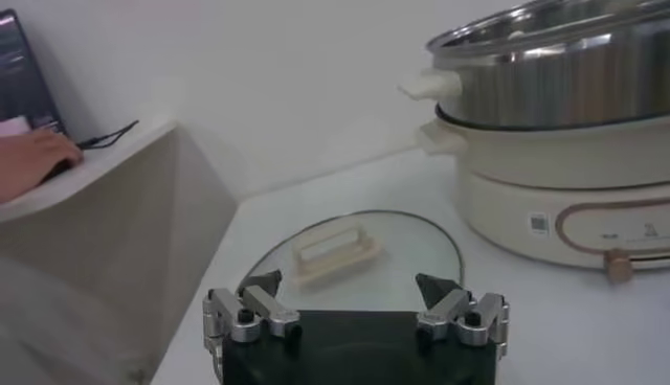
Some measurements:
How far apart, point to point, are the surface at [105, 281] and the surface at [372, 241]?
Answer:
78.2 cm
Tell me if the surface at [331, 269] is nearer to the camera than 53 cm.
Answer:
Yes
Okay, the surface at [121, 265] versus the surface at [587, 68]: which one's closer to the camera?
Answer:
The surface at [587, 68]
What's the distance from my viewpoint to the surface at [372, 241]?
Answer:
41.2 cm
i need the depth for the surface at [543, 273]
Answer:
33.6 cm
